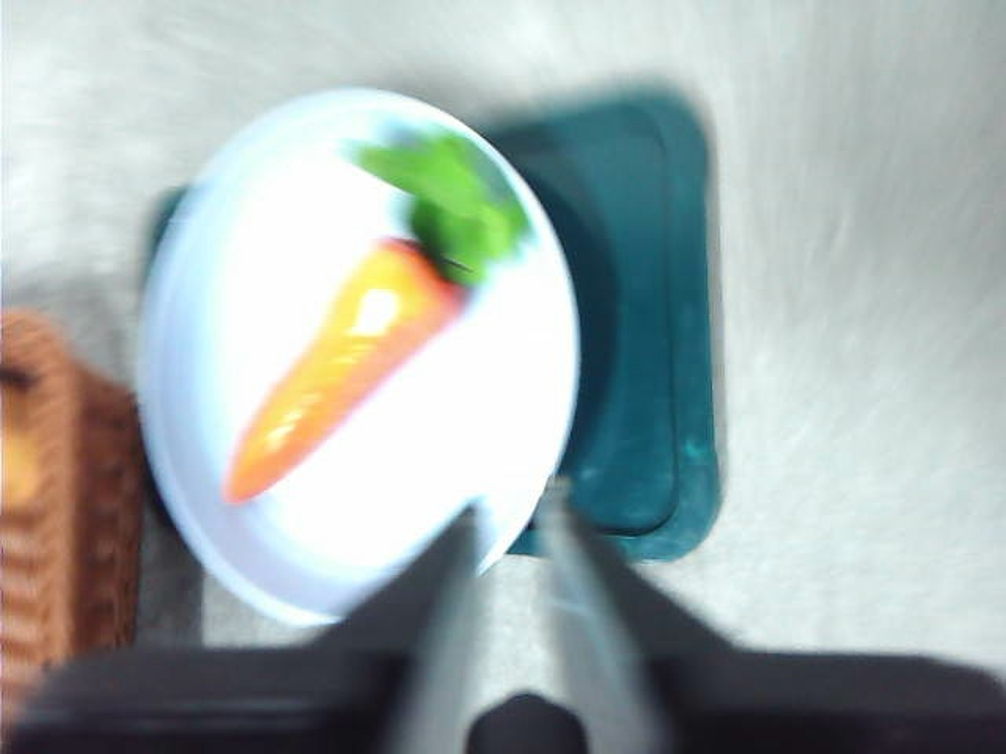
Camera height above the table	238 millimeters.
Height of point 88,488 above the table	51 millimeters.
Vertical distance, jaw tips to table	127 millimeters.
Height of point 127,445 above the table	24 millimeters.
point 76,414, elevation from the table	59 millimeters.
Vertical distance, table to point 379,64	0 millimeters.
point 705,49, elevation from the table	0 millimeters.
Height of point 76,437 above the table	59 millimeters.
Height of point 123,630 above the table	23 millimeters.
